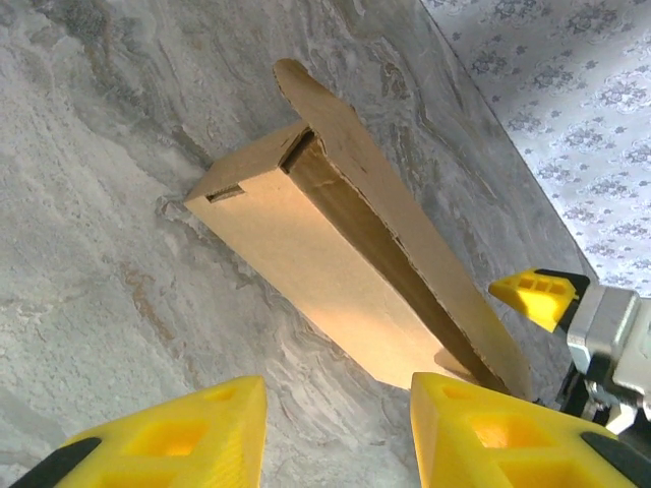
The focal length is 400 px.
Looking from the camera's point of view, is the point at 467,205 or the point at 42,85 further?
the point at 467,205

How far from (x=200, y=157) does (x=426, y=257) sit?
0.211 metres

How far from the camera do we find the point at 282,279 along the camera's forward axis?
0.341 m

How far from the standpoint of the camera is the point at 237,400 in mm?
77

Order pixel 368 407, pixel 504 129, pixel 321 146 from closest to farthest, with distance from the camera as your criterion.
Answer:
pixel 321 146 < pixel 368 407 < pixel 504 129

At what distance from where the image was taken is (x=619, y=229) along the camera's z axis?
712mm

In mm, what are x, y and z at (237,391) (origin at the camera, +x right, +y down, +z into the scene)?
(-19, 30, 80)

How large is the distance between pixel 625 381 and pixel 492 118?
0.506 meters

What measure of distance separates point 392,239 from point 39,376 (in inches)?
9.89

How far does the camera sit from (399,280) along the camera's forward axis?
242mm

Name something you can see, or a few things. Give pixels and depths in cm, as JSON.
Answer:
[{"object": "paper box", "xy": [305, 254], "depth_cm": 26.9}]

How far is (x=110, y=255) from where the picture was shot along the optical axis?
0.966 ft

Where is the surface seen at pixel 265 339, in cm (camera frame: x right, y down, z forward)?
(-6.0, 8.7, 36.9)

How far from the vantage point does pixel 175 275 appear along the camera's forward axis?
32.2cm

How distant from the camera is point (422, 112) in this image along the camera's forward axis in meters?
0.519

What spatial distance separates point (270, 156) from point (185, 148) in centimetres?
14.2

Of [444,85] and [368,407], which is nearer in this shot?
[368,407]

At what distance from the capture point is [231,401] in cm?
7.7
